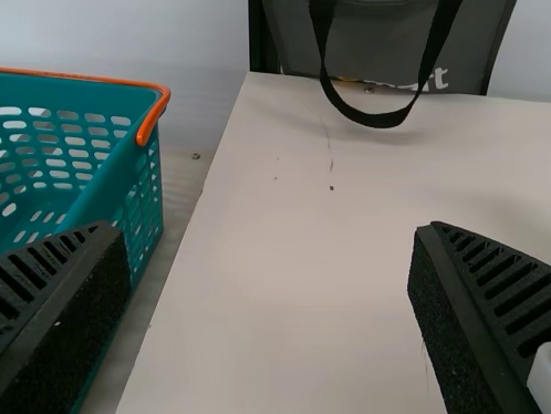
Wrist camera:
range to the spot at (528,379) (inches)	2.6
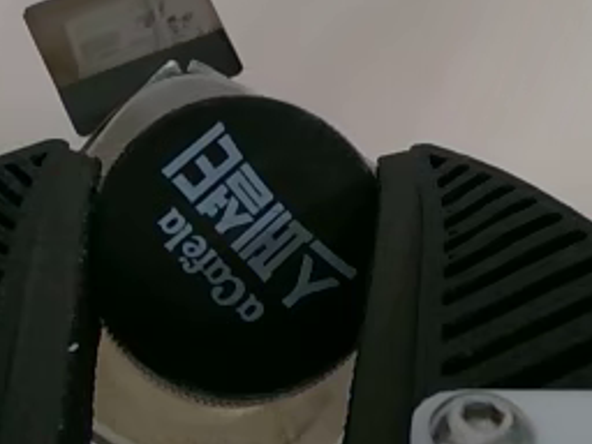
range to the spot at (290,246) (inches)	4.5
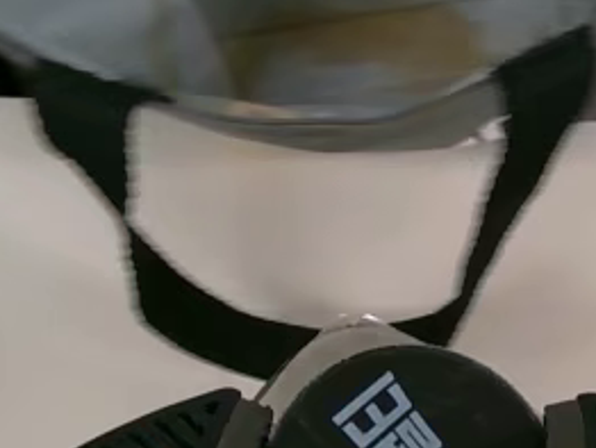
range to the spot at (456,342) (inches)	14.6
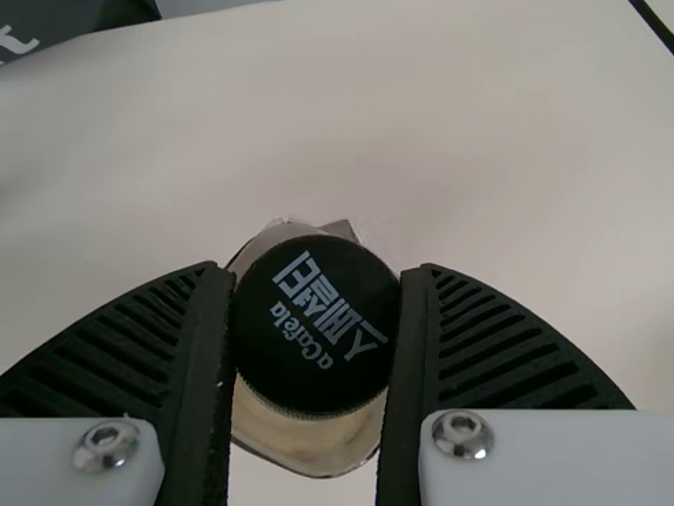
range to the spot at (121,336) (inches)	3.8
